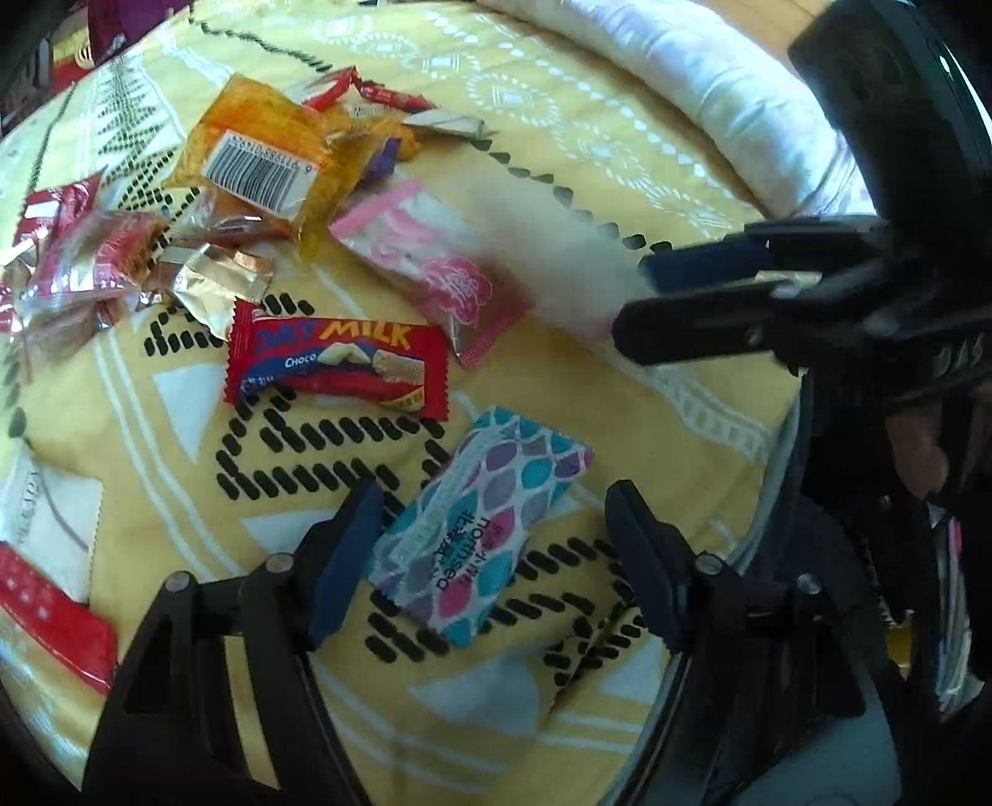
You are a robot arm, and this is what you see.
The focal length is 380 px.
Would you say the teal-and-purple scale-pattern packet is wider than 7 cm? No
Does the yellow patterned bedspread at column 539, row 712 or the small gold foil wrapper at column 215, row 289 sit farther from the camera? The small gold foil wrapper
